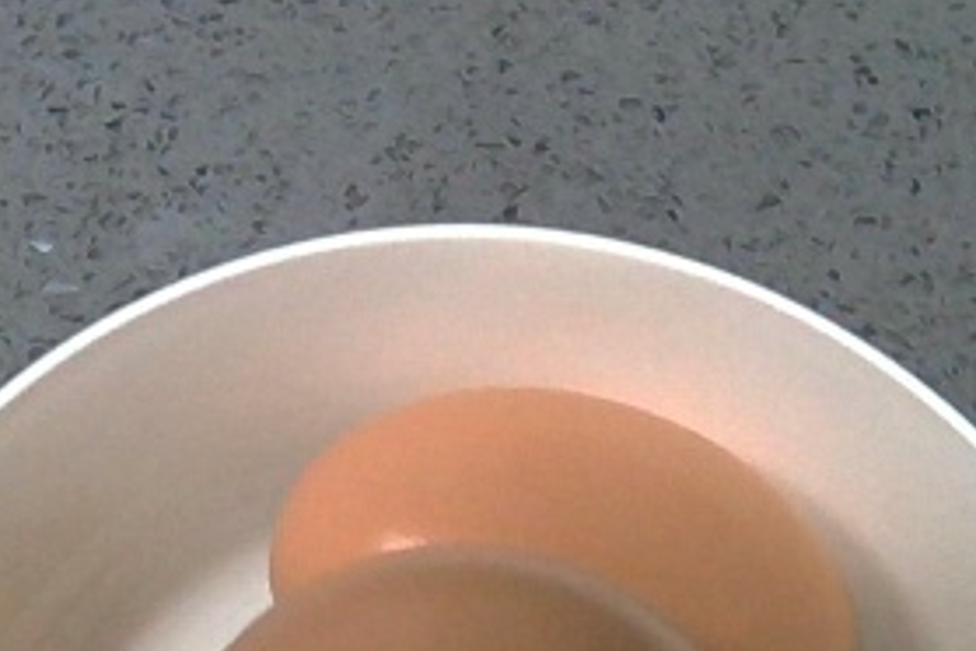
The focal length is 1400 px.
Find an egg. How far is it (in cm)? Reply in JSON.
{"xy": [599, 488], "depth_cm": 12.6}
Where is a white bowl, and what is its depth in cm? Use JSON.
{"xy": [89, 523], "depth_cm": 13.1}
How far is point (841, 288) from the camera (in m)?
0.184
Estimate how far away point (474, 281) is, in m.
0.132
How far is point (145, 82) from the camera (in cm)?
19.9
